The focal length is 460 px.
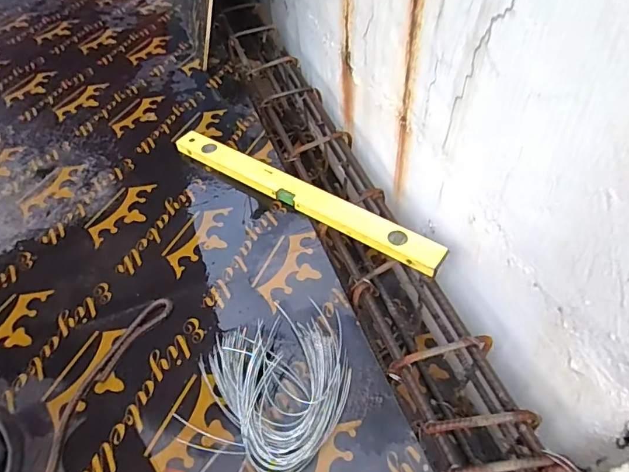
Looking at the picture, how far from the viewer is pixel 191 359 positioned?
647 mm

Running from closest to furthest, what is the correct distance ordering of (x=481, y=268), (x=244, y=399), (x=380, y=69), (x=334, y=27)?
1. (x=244, y=399)
2. (x=481, y=268)
3. (x=380, y=69)
4. (x=334, y=27)

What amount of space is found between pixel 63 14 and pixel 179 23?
0.391m

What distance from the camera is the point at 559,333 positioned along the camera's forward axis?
582 millimetres

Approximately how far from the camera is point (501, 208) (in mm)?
615

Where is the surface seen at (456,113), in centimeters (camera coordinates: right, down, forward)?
(20.2, -17.5, 65.4)

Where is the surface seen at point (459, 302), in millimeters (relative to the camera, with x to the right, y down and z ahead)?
(258, 118, 822)

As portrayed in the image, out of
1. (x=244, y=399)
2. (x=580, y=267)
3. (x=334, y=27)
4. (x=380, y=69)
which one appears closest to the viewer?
(x=580, y=267)

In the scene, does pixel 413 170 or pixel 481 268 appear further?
pixel 413 170

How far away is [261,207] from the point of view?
2.734ft

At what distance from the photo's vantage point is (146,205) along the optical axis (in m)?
0.855

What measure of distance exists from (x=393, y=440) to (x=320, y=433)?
0.296 ft

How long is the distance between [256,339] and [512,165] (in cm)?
41.3

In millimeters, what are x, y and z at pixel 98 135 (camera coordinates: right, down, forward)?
(-484, -226, 1007)

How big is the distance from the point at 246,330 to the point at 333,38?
0.693m

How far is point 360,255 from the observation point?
41.88 inches

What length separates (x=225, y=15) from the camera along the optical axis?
1.441m

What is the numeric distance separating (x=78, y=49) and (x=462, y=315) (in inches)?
48.50

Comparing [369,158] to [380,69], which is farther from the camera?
[369,158]

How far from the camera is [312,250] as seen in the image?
76.6 centimetres

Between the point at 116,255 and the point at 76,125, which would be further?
the point at 76,125

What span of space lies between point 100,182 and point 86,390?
43.9 cm

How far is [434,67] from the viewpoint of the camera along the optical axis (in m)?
0.669
